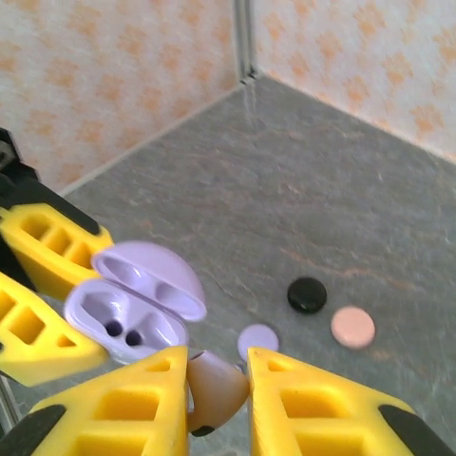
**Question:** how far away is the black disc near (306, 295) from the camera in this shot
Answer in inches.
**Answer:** About 18.2 in.

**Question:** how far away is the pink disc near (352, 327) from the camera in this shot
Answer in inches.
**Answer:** About 17.0 in.

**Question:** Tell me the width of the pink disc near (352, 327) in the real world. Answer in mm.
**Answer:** Around 49 mm across.

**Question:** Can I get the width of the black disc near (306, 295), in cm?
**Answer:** Probably around 4.9 cm.

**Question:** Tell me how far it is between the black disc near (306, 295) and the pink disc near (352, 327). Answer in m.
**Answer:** Around 0.065 m.

